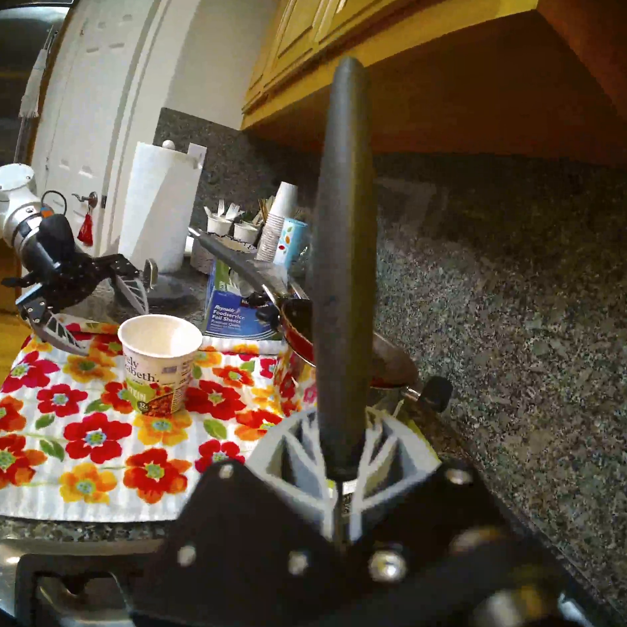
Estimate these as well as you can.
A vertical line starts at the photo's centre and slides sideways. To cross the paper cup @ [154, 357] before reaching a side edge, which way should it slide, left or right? left
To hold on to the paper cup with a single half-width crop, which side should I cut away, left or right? right
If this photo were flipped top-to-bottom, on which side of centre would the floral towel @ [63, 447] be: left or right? left
